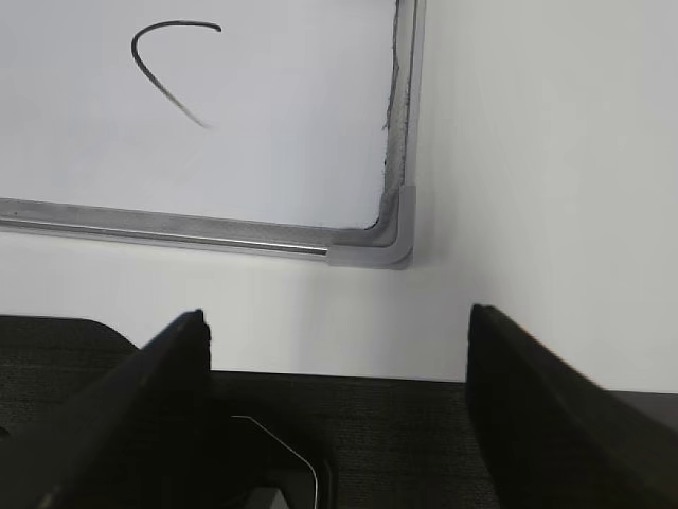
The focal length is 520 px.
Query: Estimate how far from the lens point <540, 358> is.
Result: 3.7 inches
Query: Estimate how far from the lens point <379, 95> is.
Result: 12.0 inches
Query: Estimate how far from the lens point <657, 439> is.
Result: 2.8 inches
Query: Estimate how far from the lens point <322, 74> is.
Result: 12.2 inches
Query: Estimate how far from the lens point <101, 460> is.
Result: 2.7 inches
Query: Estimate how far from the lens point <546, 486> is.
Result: 3.2 inches
